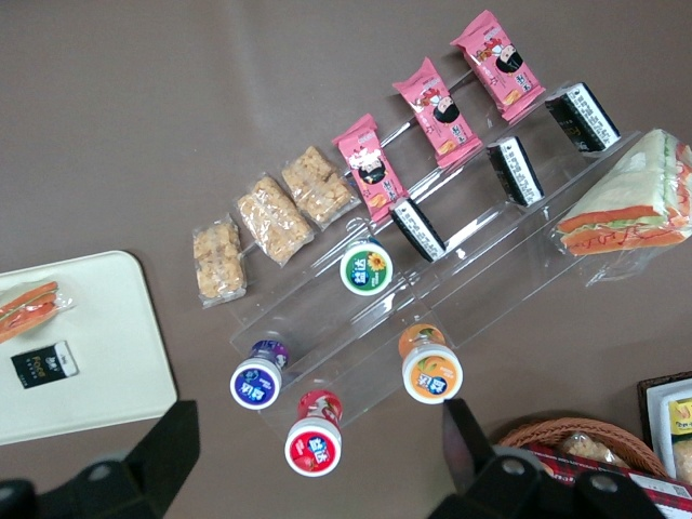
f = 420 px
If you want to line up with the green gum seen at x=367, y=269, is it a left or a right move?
right
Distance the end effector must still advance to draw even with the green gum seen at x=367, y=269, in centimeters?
28
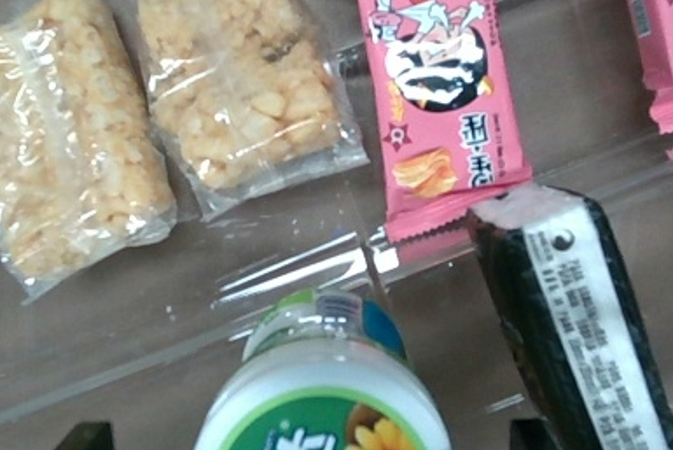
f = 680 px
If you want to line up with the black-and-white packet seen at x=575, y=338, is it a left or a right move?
right
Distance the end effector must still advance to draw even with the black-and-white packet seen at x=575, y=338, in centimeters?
1
